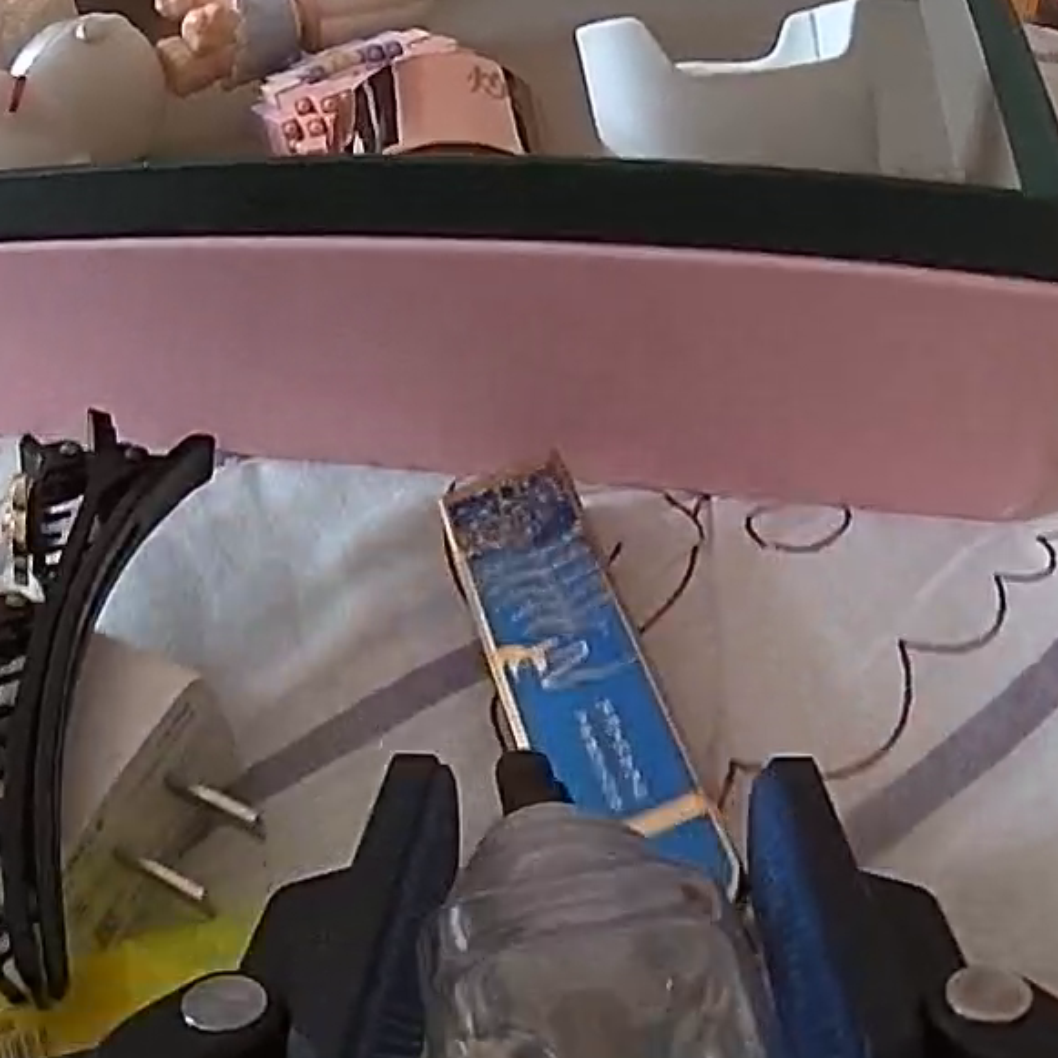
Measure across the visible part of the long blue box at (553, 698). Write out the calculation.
Actual size ≈ 2.0 cm
Edge pixels: (501, 721), (645, 659)
Size in the image = √((645 − 501)² + (721 − 659)²) = 157 px
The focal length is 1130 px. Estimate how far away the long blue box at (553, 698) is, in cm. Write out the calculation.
Distance from the camera = focal length × actual size / size in the image = 1130 × 2.0 / 157 = 14.4 cm
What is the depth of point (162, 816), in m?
0.14
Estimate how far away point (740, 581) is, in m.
0.17
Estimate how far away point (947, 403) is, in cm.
16.0
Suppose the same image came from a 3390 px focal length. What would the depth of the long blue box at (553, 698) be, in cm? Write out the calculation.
Distance from the camera = focal length × actual size / size in the image = 3390 × 2.0 / 157 = 43.2 cm
